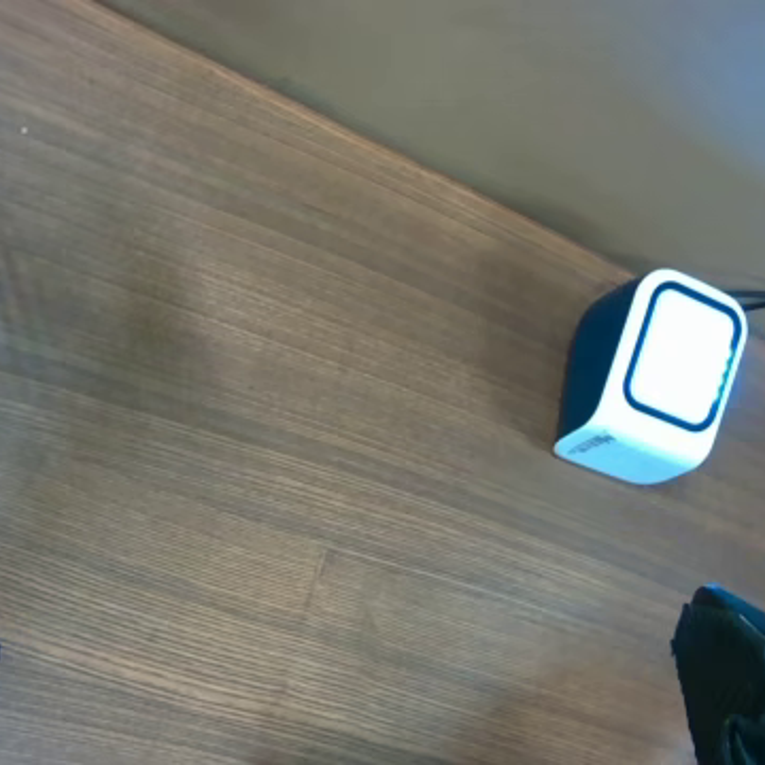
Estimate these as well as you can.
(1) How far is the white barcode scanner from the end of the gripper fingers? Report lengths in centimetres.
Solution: 38.9
